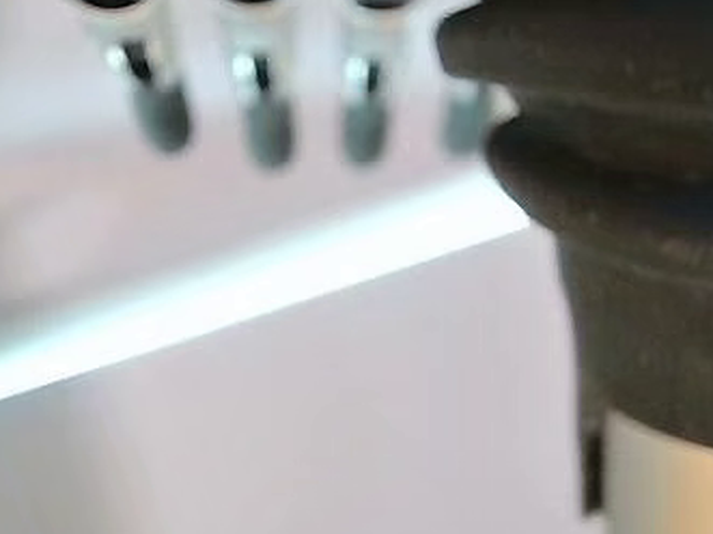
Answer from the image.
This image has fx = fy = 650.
If I drew a straight line from the surface at (586, 113) to the surface at (591, 334), how long would it be?
A) 1 cm
B) 2 cm
B) 2 cm
Please tell me the depth of the surface at (397, 474) as seen from the camera.
A) 31 cm
B) 45 cm
B) 45 cm
depth of the surface at (640, 321)
A) 6 cm
B) 2 cm
C) 11 cm
D) 4 cm
A) 6 cm
